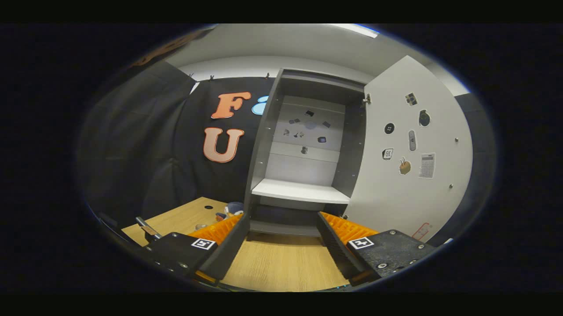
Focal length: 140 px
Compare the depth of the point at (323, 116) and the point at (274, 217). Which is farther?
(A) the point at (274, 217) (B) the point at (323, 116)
B
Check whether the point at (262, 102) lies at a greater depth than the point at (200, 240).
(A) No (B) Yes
B
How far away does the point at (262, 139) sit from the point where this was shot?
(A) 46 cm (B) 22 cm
A
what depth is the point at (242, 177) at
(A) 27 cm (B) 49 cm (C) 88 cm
C
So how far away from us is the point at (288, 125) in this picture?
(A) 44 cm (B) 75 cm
B
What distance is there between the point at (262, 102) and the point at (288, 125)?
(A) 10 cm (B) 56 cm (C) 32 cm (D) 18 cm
C
